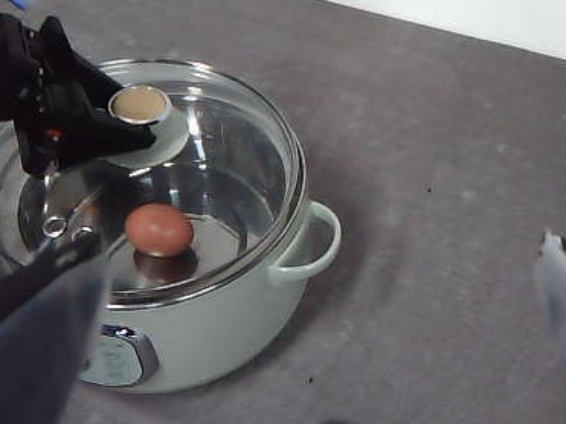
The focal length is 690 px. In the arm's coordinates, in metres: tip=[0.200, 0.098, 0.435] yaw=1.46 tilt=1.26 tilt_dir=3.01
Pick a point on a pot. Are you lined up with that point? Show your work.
Pot: at (192, 316)
Going straight down, the gripper lands: below the picture
Offset right in the picture ≈ -0.067 m
Offset up in the picture ≈ 0.188 m
Picture right, in the arm's axes = (cos(yaw), sin(yaw)) = (cos(1.46), sin(1.46)) = (0.111, 0.994)
Picture up, in the arm's axes = (-sin(yaw), cos(yaw)) = (-0.994, 0.111)
Move = offset right × picture right + offset up × picture up = -0.067 × (0.111, 0.994) + 0.188 × (-0.994, 0.111) = (-0.194, -0.046) m
Target = tip + move = (0.200, 0.098) + (-0.194, -0.046) = (0.006, 0.052) m
Length of the move = √((-0.194)² + (-0.046)²) = 0.199 m
Lined up (within 0.02 m)? 0.199 ≥ 0.02, so no
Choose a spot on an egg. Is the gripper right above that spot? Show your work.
Egg: at (157, 229)
Going straight down, the gripper lands: below the picture
Offset right in the picture ≈ -0.111 m
Offset up in the picture ≈ 0.284 m
Picture right, in the arm's axes = (cos(yaw), sin(yaw)) = (cos(1.46), sin(1.46)) = (0.111, 0.994)
Picture up, in the arm's axes = (-sin(yaw), cos(yaw)) = (-0.994, 0.111)
Move = offset right × picture right + offset up × picture up = -0.111 × (0.111, 0.994) + 0.284 × (-0.994, 0.111) = (-0.295, -0.079) m
Target = tip + move = (0.200, 0.098) + (-0.295, -0.079) = (-0.095, 0.019) m
Length of the move = √((-0.295)² + (-0.079)²) = 0.305 m
Lined up (within 0.02 m)? 0.305 ≥ 0.02, so no
